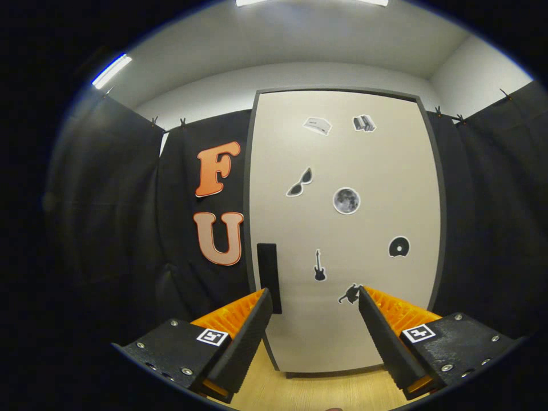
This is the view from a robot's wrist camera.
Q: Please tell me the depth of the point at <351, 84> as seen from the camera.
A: The point at <351, 84> sits about 41.6 inches away.
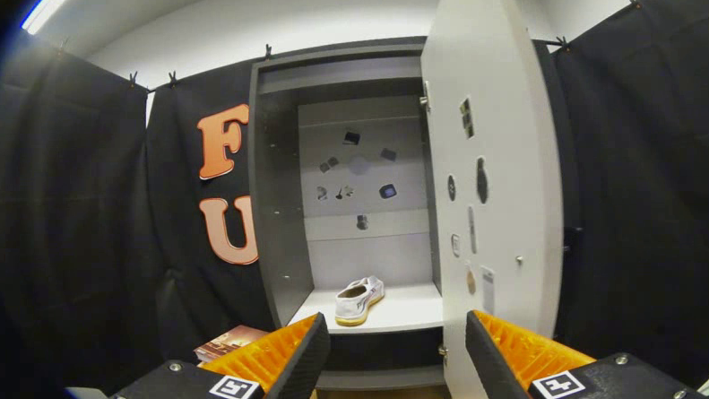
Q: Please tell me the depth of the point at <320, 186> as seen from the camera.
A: The point at <320, 186> sits about 32.6 inches away.
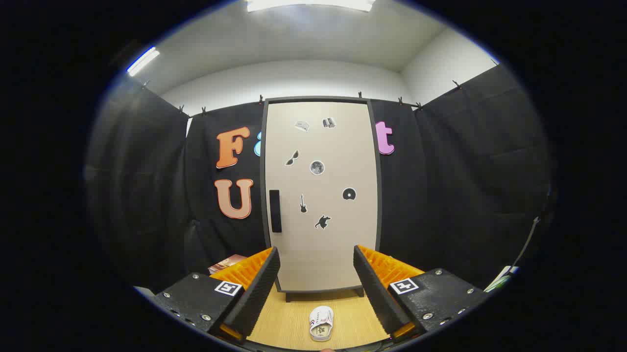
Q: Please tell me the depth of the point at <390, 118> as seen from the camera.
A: The point at <390, 118> sits about 41.6 inches away.
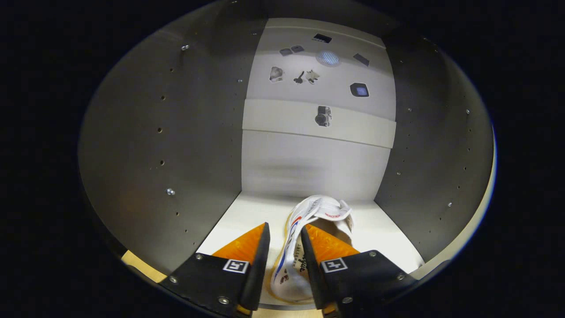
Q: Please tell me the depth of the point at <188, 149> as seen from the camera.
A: The point at <188, 149> sits about 5.1 inches away.
